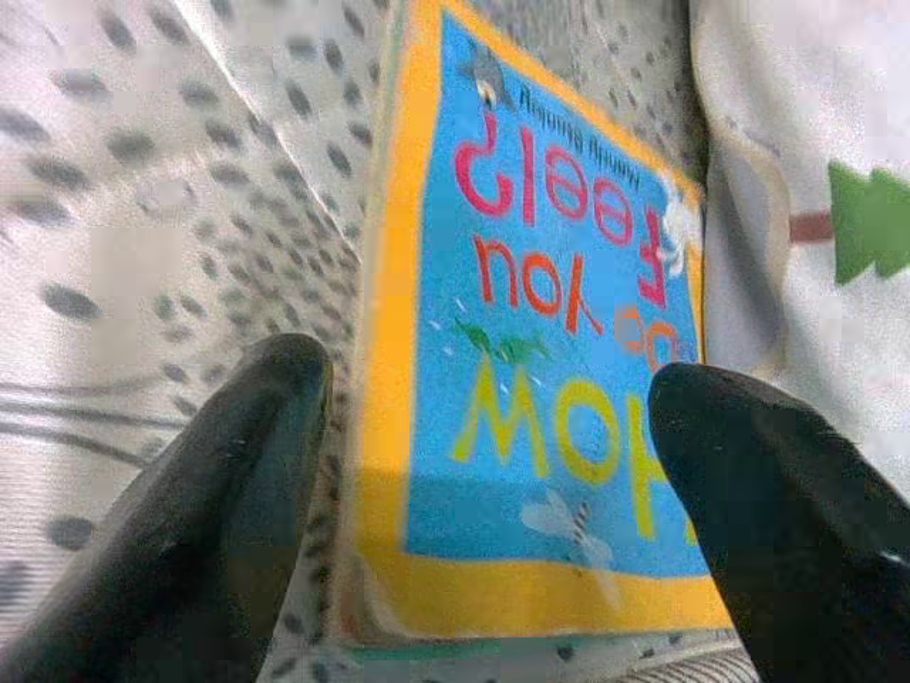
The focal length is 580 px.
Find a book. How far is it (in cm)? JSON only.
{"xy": [514, 511], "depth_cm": 13.5}
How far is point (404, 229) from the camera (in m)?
0.141
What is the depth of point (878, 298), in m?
0.192
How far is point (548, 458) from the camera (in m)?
0.146
